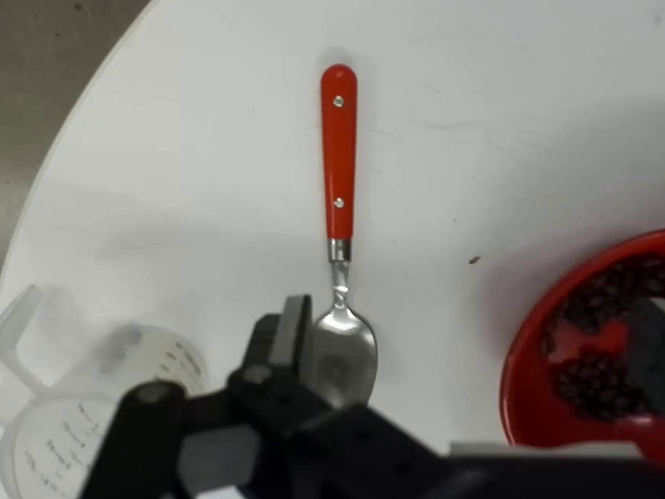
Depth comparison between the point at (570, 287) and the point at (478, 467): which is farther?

point at (570, 287)

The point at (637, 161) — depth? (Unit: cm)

28.7

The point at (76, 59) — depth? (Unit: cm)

100.6

